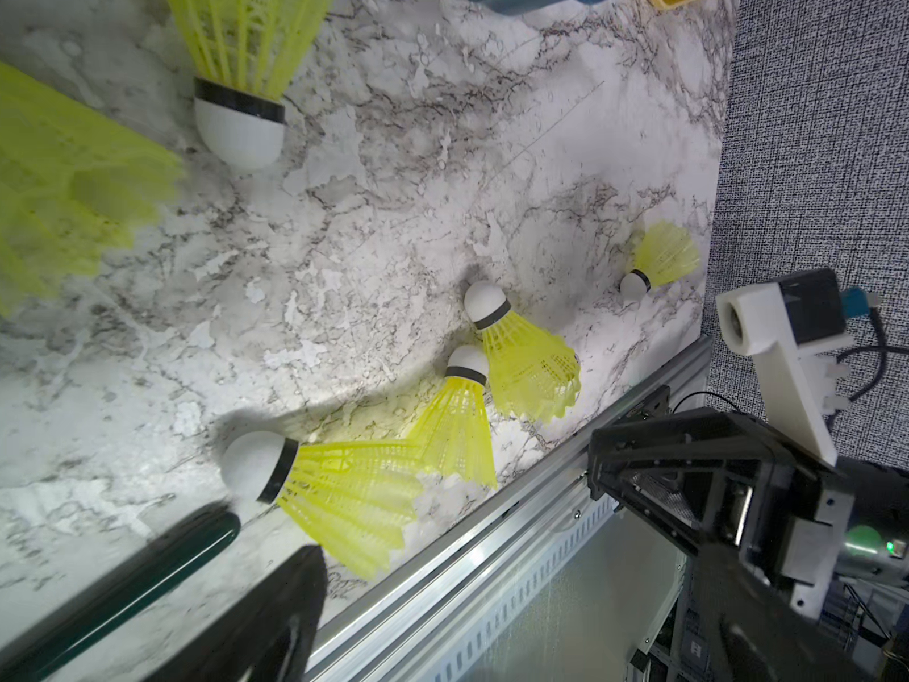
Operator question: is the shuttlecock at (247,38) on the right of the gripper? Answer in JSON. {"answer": false}
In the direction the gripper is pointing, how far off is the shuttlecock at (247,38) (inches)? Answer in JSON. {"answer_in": 3.3}
